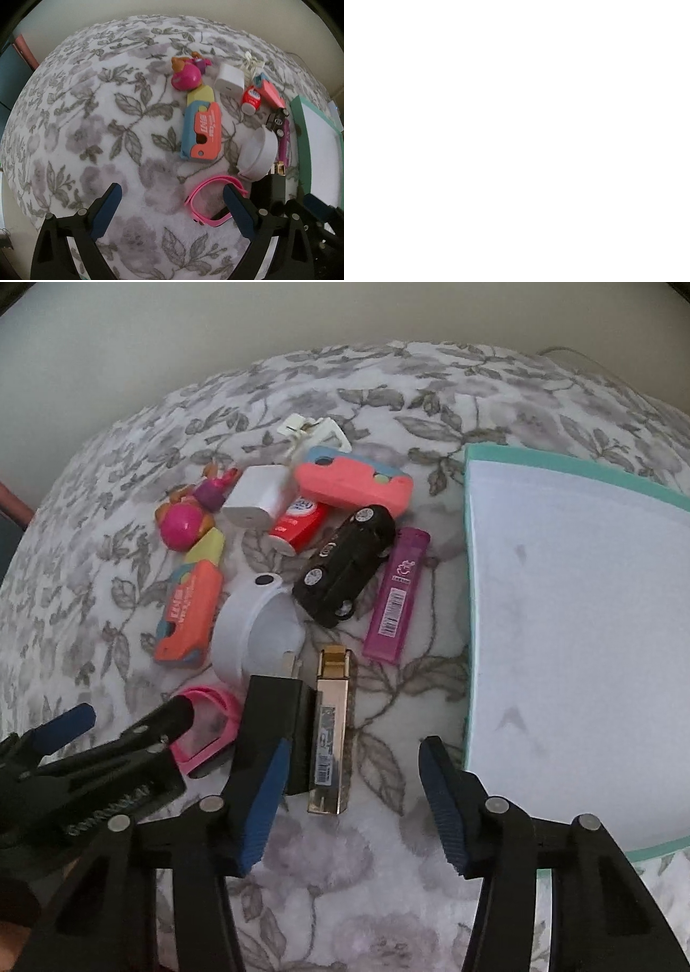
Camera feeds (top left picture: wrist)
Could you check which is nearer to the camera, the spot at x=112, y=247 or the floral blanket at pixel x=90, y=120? the spot at x=112, y=247
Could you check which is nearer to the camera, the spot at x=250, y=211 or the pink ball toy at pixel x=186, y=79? the spot at x=250, y=211
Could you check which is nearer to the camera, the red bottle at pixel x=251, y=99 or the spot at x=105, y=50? the red bottle at pixel x=251, y=99
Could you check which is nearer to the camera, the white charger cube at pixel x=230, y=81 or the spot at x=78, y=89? the white charger cube at pixel x=230, y=81
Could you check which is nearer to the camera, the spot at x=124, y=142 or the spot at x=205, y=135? the spot at x=205, y=135
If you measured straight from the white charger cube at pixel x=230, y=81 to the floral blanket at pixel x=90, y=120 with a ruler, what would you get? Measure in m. about 0.200 m
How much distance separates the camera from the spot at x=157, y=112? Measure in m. about 0.162 m
